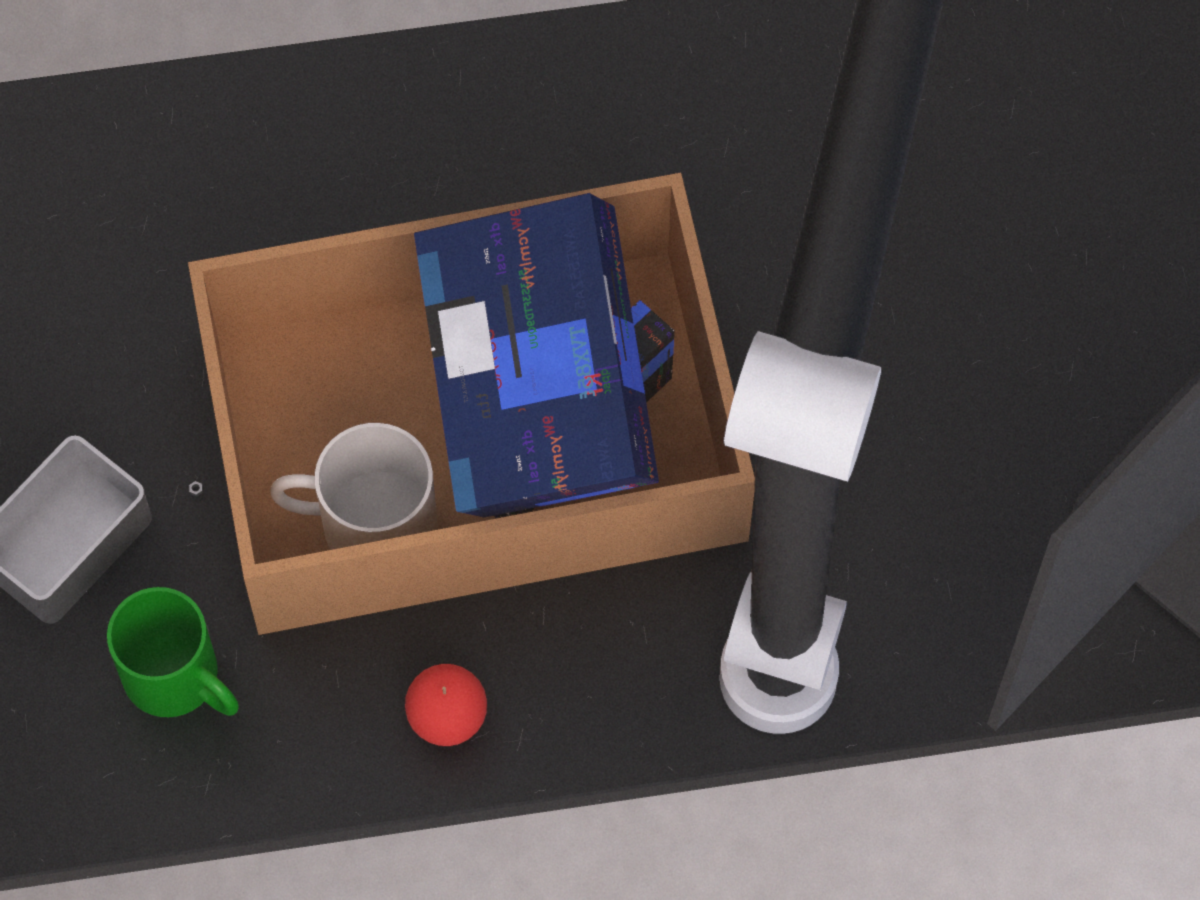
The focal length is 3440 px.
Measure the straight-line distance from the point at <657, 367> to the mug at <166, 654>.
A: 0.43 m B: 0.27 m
A
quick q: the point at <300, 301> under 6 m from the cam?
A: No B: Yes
B
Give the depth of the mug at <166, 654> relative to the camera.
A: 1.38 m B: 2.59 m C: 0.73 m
B
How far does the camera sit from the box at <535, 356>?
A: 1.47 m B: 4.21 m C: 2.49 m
C
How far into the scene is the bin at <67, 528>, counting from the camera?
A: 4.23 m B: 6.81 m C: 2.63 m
C
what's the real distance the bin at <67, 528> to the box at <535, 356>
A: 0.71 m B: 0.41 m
B
